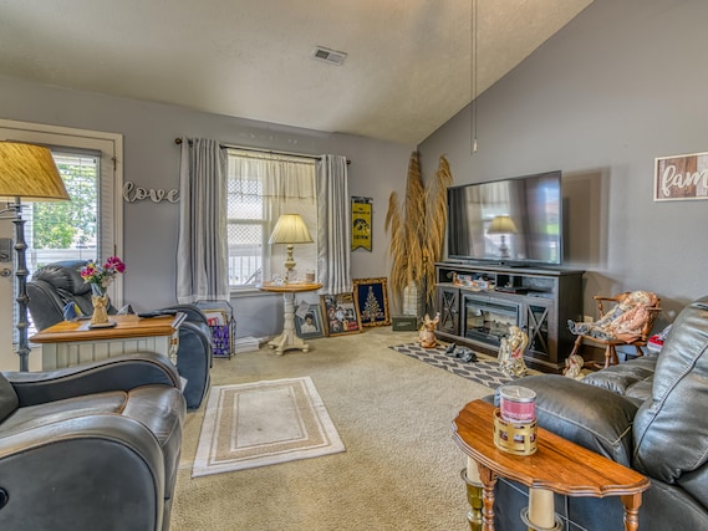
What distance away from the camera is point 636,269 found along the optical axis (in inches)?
126

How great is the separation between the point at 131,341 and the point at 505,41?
400 centimetres

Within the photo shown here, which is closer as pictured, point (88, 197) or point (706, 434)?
point (706, 434)

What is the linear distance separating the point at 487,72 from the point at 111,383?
14.1 feet

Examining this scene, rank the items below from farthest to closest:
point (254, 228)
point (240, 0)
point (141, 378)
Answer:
1. point (254, 228)
2. point (240, 0)
3. point (141, 378)

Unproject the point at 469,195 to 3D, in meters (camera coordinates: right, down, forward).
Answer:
(1.28, -0.77, 4.29)

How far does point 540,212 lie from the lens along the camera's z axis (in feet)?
11.7

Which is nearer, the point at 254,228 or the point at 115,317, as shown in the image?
the point at 115,317

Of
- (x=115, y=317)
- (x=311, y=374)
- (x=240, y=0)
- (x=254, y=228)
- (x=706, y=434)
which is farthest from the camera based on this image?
(x=254, y=228)

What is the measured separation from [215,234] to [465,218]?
2681 mm

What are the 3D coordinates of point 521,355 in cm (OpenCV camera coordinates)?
(146, 77, 334)

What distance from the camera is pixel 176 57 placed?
327 cm

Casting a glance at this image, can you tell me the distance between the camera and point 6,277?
335 centimetres

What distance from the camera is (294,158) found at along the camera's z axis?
4.53 meters

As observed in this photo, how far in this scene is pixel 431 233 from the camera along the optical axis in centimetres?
509

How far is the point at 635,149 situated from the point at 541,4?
1.50 meters

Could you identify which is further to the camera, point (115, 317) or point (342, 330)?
point (342, 330)

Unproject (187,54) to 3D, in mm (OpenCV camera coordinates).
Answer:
(-1350, -1720, 3249)

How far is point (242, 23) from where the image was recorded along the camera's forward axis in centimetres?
303

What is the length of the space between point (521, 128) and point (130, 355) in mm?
4049

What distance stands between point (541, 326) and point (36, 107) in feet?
15.5

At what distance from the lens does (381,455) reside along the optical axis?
206 centimetres

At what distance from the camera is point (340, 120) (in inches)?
178
